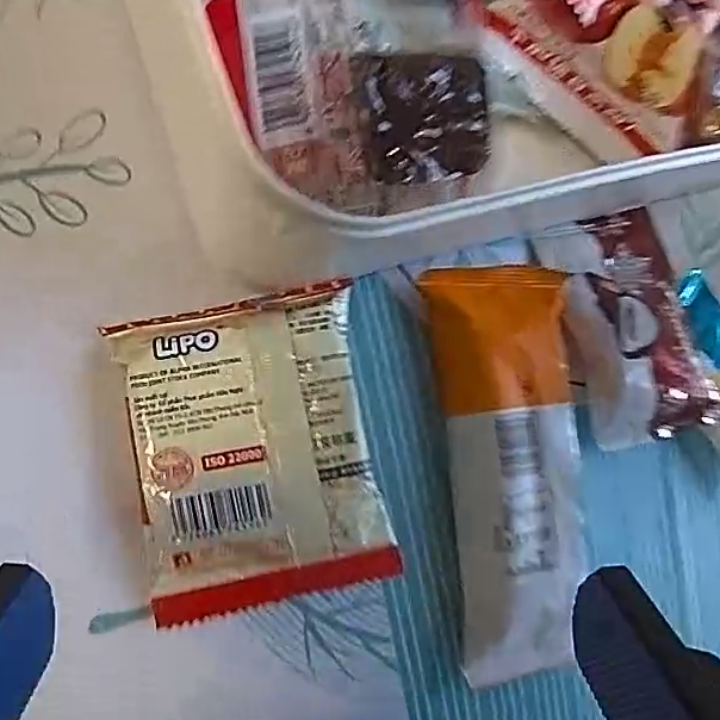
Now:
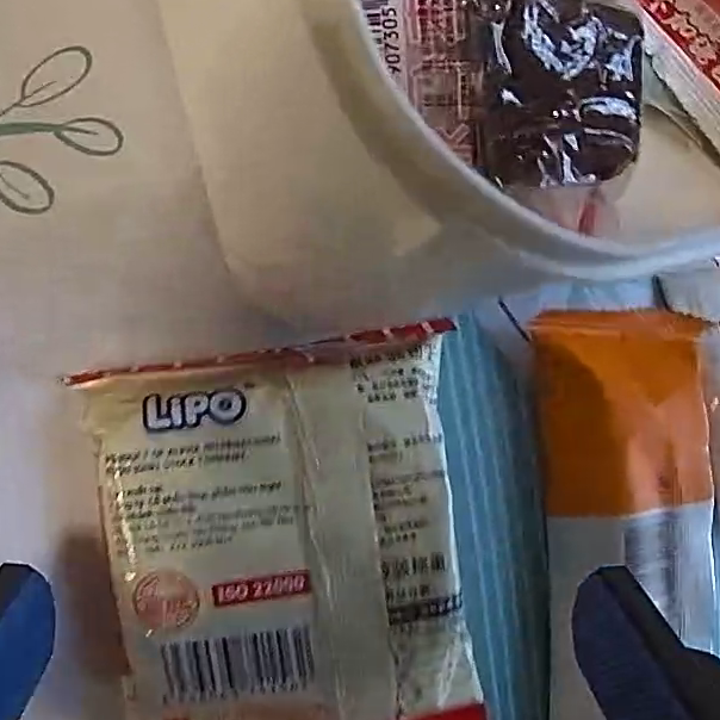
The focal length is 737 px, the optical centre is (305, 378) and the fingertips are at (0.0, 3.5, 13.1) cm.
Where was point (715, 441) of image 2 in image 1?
[578, 360]
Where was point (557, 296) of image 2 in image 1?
[446, 258]
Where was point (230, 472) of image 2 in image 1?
[210, 382]
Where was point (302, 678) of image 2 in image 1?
[263, 519]
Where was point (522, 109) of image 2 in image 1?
[396, 133]
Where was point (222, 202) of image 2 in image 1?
[197, 211]
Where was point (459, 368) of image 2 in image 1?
[370, 312]
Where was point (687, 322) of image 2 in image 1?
[550, 274]
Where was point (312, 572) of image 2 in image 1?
[267, 446]
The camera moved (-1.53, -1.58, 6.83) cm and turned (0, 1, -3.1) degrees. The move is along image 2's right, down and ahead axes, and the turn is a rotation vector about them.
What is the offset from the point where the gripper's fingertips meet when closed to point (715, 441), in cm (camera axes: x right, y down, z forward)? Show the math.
In image 1: (578, 360)
Lens distortion: too large to triangulate
Estimated depth ≈ 15.9 cm
Right of the camera ≈ 10.0 cm
Down from the camera ≈ 1.5 cm
From the fingertips = (right, down, depth) - fingertips = (10.0, 1.5, 15.9) - (0.0, 3.5, 13.1) = (10.0, -2.0, 2.8) cm
Between the fingers? no
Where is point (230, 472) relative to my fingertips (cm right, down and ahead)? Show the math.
In image 1: (210, 382)
Lens distortion: small
With the camera's turn undone = (210, 382) rotated by (0, -1, 3.1) degrees = (197, 377)
Parallax in y = 377 - 472 = -95 px
Pixels from centre = 377 - 378 = -1 px
Depth = (focal length * move down - pixels from centre * move ahead) / parallax = (737 * (-1.58) - (-1) * 6.83) / (-95) = (-1164.46 - (-6.83)) / (-95) = -1157.63 / (-95) = 12.2 cm
Right of the camera = (x - centre x) * depth / focal length = (230 - 305) * 12.2 / 737 = -1.2 cm
Down from the camera = (y - centre y) * depth / focal length = (472 - 378) * 12.2 / 737 = 1.6 cm
From the fingertips = (right, down, depth) - fingertips = (-1.2, 1.6, 12.2) - (0.0, 3.5, 13.1) = (-1.2, -1.9, -0.9) cm
Between the fingers? no
